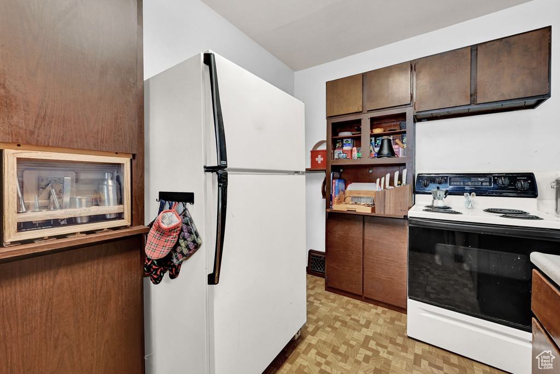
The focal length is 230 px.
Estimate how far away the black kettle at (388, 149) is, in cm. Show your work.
Endpoints: (376, 155), (396, 155)
Actual span ≈ 20.5 cm
Apparent span = 396 - 376 = 20 px
Distance from the camera = focal length · actual span / apparent span = 230 · 20.5 / 20 = 235.8 cm
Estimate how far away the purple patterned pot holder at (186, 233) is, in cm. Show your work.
Endpoints: (187, 208), (174, 263)
Actual span ≈ 27.7 cm
Apparent span = √((187 - 174)² + (263 - 208)²) = 57 px
Distance from the camera = focal length · actual span / apparent span = 230 · 27.7 / 57 = 111.8 cm
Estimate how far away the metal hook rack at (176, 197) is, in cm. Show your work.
Endpoints: (158, 196), (194, 198)
Actual span ≈ 18.3 cm
Apparent span = √((194 - 158)² + (198 - 196)²) = 36 px
Distance from the camera = focal length · actual span / apparent span = 230 · 18.3 / 36 = 116.9 cm
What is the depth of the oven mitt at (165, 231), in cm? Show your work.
Endpoints: (177, 203), (149, 258)
Actual span ≈ 30.5 cm
Apparent span = √((177 - 149)² + (258 - 203)²) = 62 px
Distance from the camera = focal length · actual span / apparent span = 230 · 30.5 / 62 = 113.1 cm
